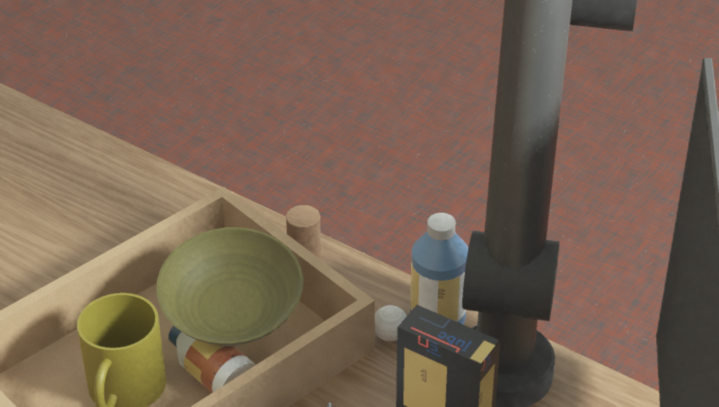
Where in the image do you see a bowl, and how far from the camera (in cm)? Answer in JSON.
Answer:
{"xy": [230, 286], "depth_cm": 168.5}

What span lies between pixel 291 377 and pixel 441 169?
1557mm

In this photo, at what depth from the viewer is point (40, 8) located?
3591 mm

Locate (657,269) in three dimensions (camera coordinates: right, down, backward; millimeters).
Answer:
(562, 124, -2898)

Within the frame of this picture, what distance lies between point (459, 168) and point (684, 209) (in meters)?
1.702

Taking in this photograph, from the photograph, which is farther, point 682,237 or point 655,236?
point 655,236

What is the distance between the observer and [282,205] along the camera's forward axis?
3.045m

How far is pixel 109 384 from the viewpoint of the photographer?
5.247 feet

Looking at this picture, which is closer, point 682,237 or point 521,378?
point 682,237

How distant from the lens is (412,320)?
149.1 cm

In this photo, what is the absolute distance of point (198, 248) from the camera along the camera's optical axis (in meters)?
1.685

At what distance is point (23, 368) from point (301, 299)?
0.317 meters

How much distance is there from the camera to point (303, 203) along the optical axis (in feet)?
10.002

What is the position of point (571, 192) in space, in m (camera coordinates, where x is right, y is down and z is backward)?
(0.423, -0.021, -3.070)

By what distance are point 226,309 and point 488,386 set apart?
32.7 centimetres

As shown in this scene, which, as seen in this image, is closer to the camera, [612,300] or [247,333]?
[247,333]

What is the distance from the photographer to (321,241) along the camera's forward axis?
6.023ft

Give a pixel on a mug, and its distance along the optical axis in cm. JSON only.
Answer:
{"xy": [123, 366], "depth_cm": 158.2}

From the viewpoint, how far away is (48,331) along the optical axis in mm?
1691
